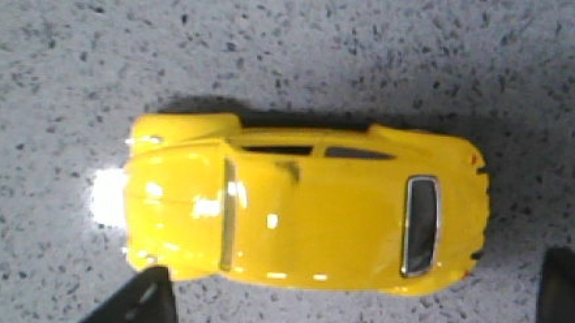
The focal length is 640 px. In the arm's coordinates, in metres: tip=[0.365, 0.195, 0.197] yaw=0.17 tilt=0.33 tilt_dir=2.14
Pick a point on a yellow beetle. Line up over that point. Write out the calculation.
Yellow beetle: pixel (380, 207)
Spot straight below the gripper: (391, 245)
Gap right in the image: about -0.003 m
Gap up in the image: about 0.011 m
Image right, in the arm's axes = (cos(yaw), sin(yaw)) = (cos(0.17), sin(0.17)) = (0.986, 0.169)
Image up, in the arm's axes = (-sin(yaw), cos(yaw)) = (-0.169, 0.986)
Move = gap right * image right + gap up * image up = -0.003 * (0.986, 0.169) + 0.011 * (-0.169, 0.986) = (-0.005, 0.010) m
Target = tip + move = (0.365, 0.195) + (-0.005, 0.010) = (0.360, 0.205) m
Distance to move = sqrt((-0.005)^2 + 0.010^2) = 0.011 m
Lined up before the move (within 0.02 m)? 0.011 < 0.02, so yes
